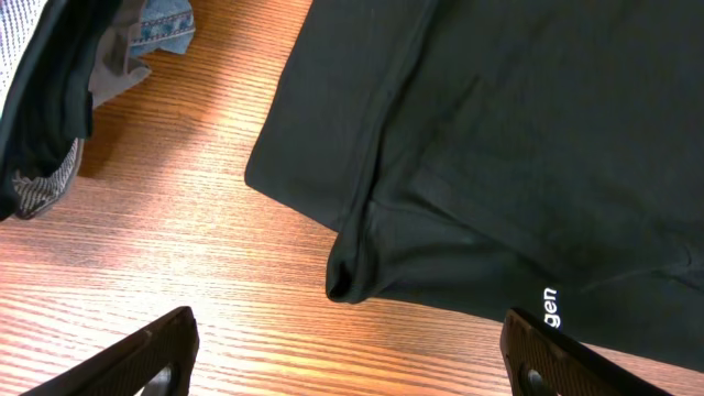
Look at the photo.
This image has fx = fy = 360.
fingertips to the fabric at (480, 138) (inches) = 6.5
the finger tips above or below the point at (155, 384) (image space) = above
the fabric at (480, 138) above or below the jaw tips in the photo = above
